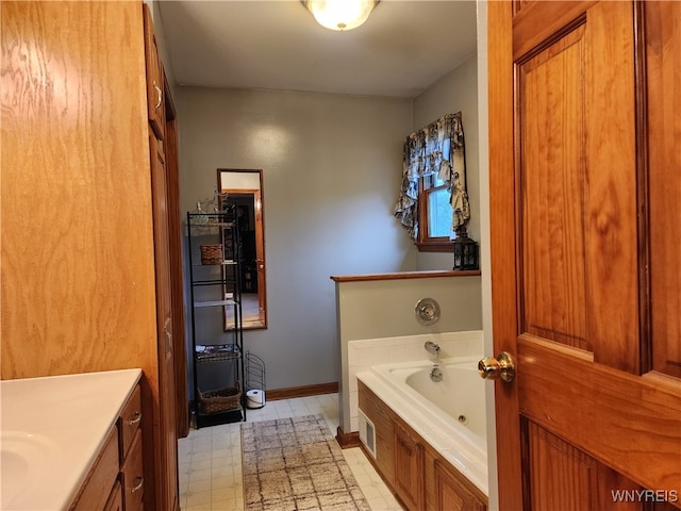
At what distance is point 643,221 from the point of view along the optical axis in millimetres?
590

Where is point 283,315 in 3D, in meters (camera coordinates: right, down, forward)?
(-0.49, 0.52, 3.41)

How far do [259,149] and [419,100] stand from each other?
1507 mm

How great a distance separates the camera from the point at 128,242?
1367mm

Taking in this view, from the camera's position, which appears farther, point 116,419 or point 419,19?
point 419,19

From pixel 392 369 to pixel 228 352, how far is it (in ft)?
4.20

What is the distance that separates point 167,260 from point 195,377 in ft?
4.68

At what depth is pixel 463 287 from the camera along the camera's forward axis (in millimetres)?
2758

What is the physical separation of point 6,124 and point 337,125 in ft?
8.52

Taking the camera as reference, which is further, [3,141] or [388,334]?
[388,334]

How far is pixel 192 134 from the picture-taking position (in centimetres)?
319

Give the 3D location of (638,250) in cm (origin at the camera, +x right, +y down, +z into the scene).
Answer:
(45, -1, 60)

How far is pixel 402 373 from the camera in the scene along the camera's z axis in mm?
2516

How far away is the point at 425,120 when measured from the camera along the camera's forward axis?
138 inches

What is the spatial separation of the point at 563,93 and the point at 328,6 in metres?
1.73

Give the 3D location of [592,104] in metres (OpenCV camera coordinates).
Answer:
(0.42, -0.25, 0.67)

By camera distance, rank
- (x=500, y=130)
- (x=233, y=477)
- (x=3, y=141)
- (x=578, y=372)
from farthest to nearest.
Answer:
(x=233, y=477) → (x=3, y=141) → (x=500, y=130) → (x=578, y=372)

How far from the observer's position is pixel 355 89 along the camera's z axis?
344 centimetres

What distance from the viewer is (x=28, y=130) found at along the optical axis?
4.18 ft

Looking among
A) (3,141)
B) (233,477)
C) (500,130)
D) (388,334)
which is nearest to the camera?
(500,130)

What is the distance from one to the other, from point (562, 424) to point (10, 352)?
156 cm

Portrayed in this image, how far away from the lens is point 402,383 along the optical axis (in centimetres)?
229

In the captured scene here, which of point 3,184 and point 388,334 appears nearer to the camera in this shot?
point 3,184
